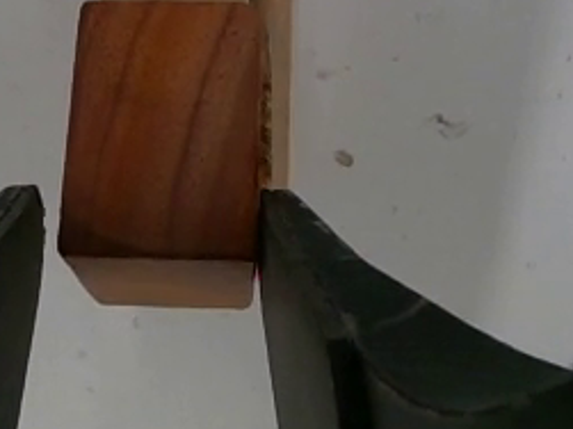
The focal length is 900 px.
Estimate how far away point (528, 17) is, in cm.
21.9
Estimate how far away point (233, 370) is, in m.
0.27
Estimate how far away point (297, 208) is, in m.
0.13
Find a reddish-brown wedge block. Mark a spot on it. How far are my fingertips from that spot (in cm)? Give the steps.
Where the fingertips would meet: pixel (142, 208), depth ≈ 14.9 cm
Reddish-brown wedge block: pixel (163, 149), depth ≈ 14.4 cm
Ahead = object depth - fingertip depth = 14.4 - 14.9 = -0.5 cm
Right of the fingertips ≈ 0.4 cm
Down from the fingertips ≈ -1.0 cm
Straight-line distance = √(ahead² + right² + down²) = √((-0.5)² + 0.4² + (-1.0)²) = 1.2 cm
